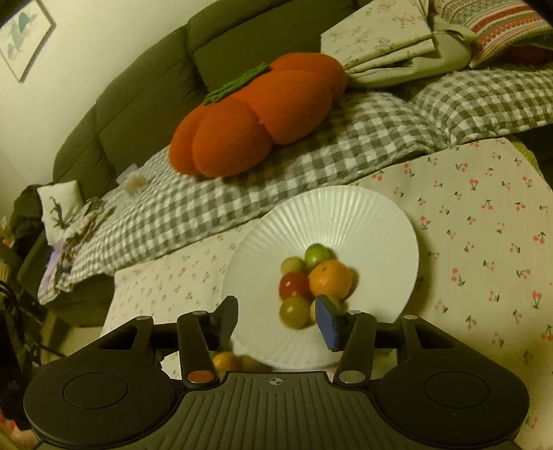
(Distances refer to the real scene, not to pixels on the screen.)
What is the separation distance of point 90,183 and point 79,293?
0.55 metres

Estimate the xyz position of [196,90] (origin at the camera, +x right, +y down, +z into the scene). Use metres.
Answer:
(-0.278, -0.509, 0.742)

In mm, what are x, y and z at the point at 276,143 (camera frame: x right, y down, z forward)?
(-2, -137, 353)

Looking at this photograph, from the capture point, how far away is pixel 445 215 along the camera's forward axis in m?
0.24

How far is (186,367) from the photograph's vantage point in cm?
6.1

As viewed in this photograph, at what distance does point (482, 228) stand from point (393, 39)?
1.204 ft

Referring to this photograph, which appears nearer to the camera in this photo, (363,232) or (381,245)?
(381,245)

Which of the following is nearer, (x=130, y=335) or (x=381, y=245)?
(x=130, y=335)

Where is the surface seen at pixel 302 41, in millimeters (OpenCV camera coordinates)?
(71, -570, 581)

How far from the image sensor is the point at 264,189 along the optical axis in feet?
1.23

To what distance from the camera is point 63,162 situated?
0.96 meters

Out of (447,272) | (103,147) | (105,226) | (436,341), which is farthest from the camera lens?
(103,147)

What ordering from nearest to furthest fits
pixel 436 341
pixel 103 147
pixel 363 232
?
pixel 436 341, pixel 363 232, pixel 103 147

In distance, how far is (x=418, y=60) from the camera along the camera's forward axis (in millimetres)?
319

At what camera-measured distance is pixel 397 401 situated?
46mm

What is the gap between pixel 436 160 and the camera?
0.27m

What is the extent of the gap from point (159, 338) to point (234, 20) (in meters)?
0.89

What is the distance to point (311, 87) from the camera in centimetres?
31.0

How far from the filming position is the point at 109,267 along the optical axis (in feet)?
1.71

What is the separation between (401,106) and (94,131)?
47.14 inches

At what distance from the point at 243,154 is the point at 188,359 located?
1.042 feet

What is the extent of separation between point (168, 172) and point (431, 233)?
0.58 meters

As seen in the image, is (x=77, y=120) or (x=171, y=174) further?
(x=77, y=120)
